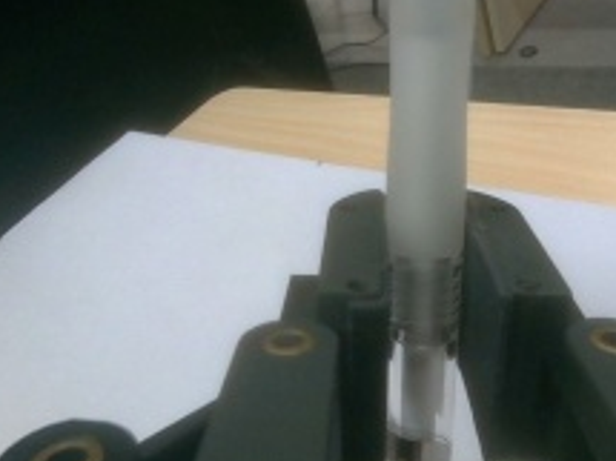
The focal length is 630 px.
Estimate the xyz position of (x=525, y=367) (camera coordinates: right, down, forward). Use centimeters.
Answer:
(2.6, 1.6, 7.3)

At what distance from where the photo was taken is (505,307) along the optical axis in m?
0.072

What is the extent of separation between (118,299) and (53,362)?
4.3 cm

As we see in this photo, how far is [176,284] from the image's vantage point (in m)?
0.333

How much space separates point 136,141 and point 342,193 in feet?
0.669

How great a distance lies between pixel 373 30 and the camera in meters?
2.103

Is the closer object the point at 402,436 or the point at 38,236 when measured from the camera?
the point at 402,436

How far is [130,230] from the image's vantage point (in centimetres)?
38.8

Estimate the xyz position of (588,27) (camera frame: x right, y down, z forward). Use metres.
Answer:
(0.791, -0.573, 1.663)

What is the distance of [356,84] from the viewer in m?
1.869

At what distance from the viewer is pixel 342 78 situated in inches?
75.75

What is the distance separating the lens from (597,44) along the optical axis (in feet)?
5.205

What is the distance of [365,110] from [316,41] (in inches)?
38.09

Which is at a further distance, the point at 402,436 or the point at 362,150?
the point at 362,150

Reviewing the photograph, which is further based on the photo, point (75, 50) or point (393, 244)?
point (75, 50)

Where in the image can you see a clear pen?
(431, 127)

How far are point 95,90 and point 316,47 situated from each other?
532mm

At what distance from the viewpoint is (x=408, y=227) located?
0.286 ft
